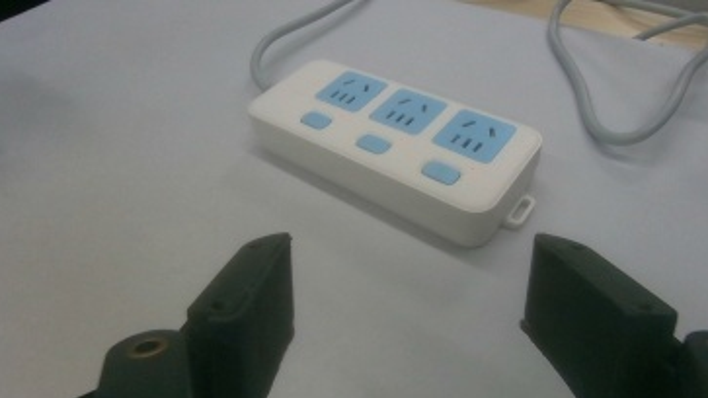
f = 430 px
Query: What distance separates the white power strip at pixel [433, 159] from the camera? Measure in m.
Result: approx. 0.216 m
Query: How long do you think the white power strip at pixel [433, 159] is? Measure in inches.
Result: approx. 6.8 in
